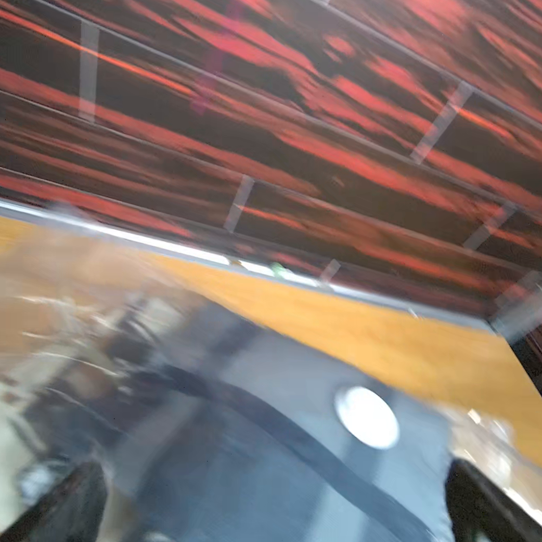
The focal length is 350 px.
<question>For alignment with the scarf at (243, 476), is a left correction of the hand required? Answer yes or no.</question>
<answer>Yes</answer>
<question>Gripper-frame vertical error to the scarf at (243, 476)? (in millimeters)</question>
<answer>Down 151 mm</answer>
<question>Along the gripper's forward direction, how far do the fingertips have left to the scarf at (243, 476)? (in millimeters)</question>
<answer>Approx. 103 mm</answer>
